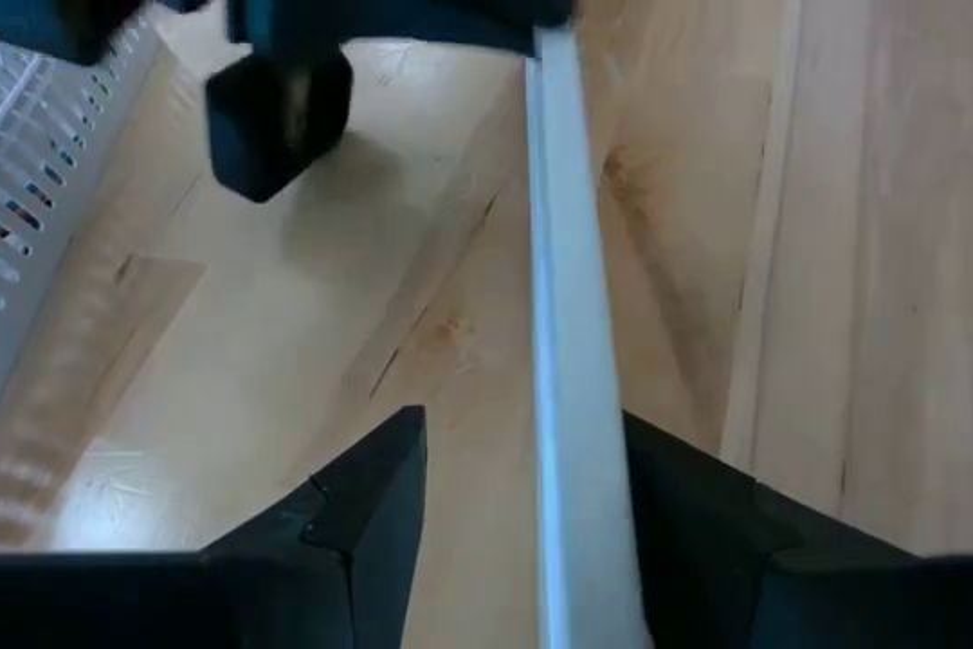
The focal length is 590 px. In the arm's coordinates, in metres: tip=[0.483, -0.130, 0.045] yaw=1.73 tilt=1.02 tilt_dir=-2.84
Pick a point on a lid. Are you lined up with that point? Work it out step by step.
Lid: pixel (573, 363)
Going straight down, the gripper lands at: (541, 507)
Offset right in the image ≈ 0.012 m
Offset up in the image ≈ 0.001 m
Image right, in the arm's axes = (cos(yaw), sin(yaw)) = (cos(1.73), sin(1.73)) = (-0.159, 0.987)
Image up, in the arm's axes = (-sin(yaw), cos(yaw)) = (-0.987, -0.159)
Move = offset right × image right + offset up × image up = 0.012 × (-0.159, 0.987) + 0.001 × (-0.987, -0.159) = (-0.003, 0.012) m
Target = tip + move = (0.483, -0.130) + (-0.003, 0.012) = (0.480, -0.118) m
Distance to move = √((-0.003)² + 0.012²) = 0.012 m
Lined up (within 0.02 m)? 0.012 < 0.02, so yes
